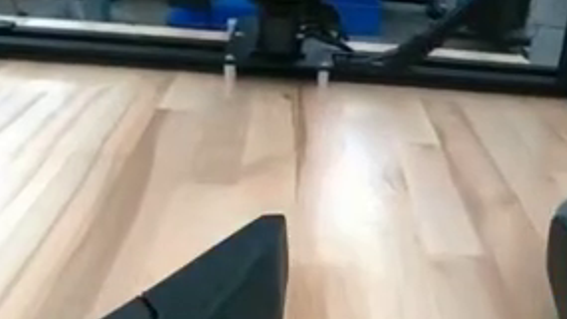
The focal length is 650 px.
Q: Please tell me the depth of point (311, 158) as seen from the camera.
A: 57.7 centimeters
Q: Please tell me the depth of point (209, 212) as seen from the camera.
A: 47.9 centimeters
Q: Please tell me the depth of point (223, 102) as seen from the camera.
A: 68.1 centimeters
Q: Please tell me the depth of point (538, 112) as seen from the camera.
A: 73.6 centimeters
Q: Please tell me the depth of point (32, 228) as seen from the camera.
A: 44.5 centimeters
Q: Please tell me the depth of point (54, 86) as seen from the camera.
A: 68.1 centimeters
